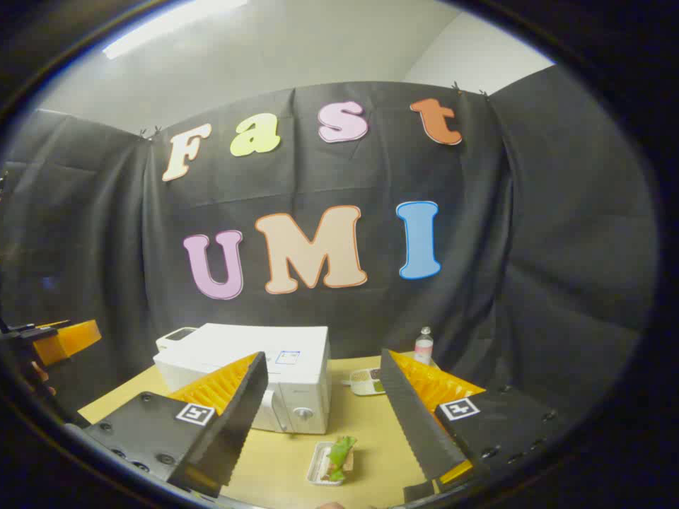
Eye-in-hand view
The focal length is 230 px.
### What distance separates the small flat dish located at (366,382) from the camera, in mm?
about 624 mm

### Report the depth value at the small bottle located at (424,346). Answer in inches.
about 24.9 in

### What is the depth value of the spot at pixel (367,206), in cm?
about 75.5 cm

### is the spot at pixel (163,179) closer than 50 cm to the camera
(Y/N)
N

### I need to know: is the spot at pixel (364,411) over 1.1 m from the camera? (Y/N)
N

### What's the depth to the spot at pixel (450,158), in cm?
about 74.5 cm

